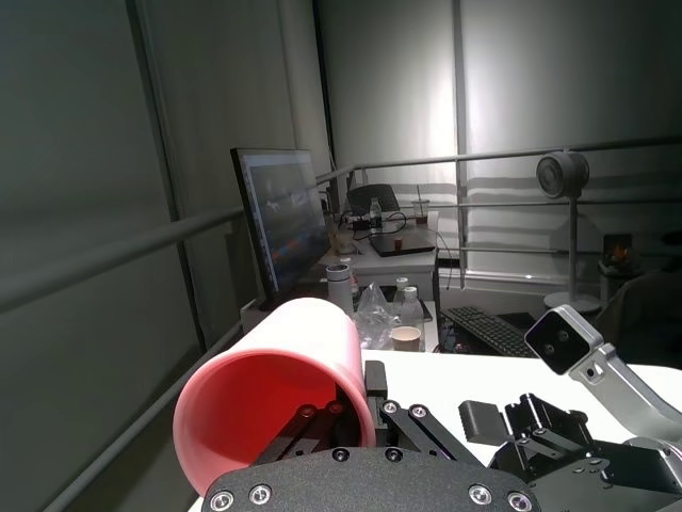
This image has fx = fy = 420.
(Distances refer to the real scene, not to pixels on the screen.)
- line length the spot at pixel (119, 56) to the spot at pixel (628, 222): 2.88 m
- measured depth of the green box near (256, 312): No green box visible
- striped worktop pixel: Striped worktop not visible
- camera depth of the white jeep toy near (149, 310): No white jeep toy in this image
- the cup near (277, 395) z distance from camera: 0.20 m
